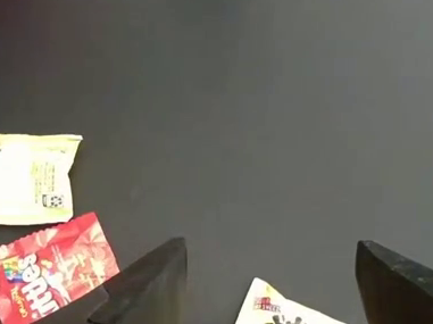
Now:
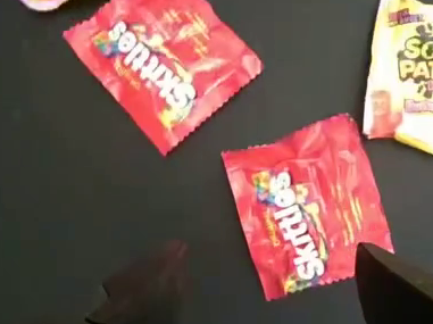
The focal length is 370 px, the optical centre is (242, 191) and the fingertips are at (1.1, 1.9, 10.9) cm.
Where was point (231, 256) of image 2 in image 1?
out of view
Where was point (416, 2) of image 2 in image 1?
[278, 295]
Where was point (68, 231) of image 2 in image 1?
out of view
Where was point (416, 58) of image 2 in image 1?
out of view
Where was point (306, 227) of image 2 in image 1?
out of view
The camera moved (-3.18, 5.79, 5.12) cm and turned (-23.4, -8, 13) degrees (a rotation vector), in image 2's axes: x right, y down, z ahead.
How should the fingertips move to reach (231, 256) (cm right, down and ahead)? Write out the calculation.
In image 1: out of view, so can't triangulate
Estimated depth ~ 20.1 cm
Right of the camera = (x - centre x) * depth / focal length = (231 - 242) * 20.1 / 370 = -0.6 cm
Down from the camera = (y - centre y) * depth / focal length = (256 - 191) * 20.1 / 370 = 3.5 cm
From the fingertips = (right, down, depth) - fingertips = (-0.6, 3.5, 20.1) - (1.1, 1.9, 10.9) = (-1.7, 1.6, 9.2) cm
Between the fingers? no
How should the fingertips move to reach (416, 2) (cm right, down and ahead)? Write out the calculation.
In image 1: (278, 295)
Lens distortion: small
Corrected for the turn = (278, 295) rotated by (23.4, 8, -13) degrees = (335, 126)
Shift in y = 126 - 2 = 124 px
Pixels from centre = 126 - 191 = -65 px
Depth = (focal length * move down - pixels from centre * move ahead) / shift = (370 * 5.79 - (-65) * 5.12) / 124 = (2142.3 - (-332.8)) / 124 = 2475.1 / 124 = 20.0 cm
Right of the camera ~ 9.5 cm
Down from the camera ~ -10.4 cm
From the fingertips = (right, down, depth) - fingertips = (9.5, -10.4, 20.0) - (1.1, 1.9, 10.9) = (8.4, -12.3, 9.1) cm
Between the fingers? no
